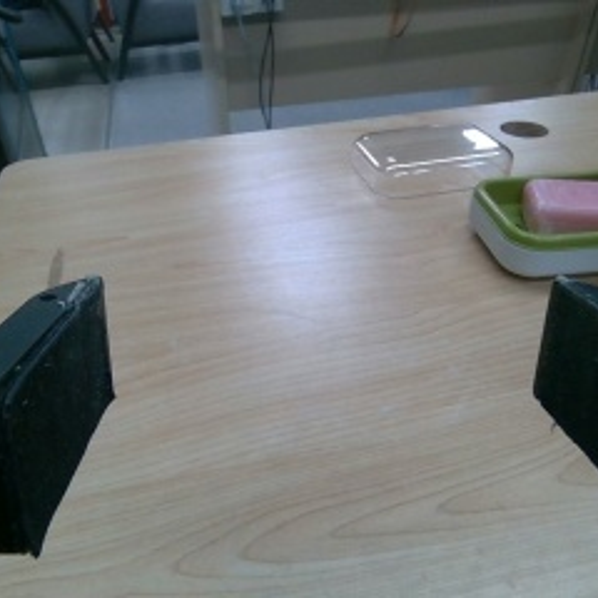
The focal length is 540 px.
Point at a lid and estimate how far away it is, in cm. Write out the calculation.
Pixel: (422, 160)
Endpoints: (355, 167), (509, 152)
Size in pixels = sqrt((509 - 355)**2 + (167 - 152)**2) = 155 px
Physical size ~ 13.5 cm
Distance = focal length * physical size / size in pixels = 540 * 13.5 / 155 = 47.0 cm
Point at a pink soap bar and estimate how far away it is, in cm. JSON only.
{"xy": [566, 205], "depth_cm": 36.2}
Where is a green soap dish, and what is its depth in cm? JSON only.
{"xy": [534, 255], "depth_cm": 34.3}
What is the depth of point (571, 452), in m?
0.255
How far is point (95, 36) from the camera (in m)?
3.061
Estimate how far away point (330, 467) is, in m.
0.256
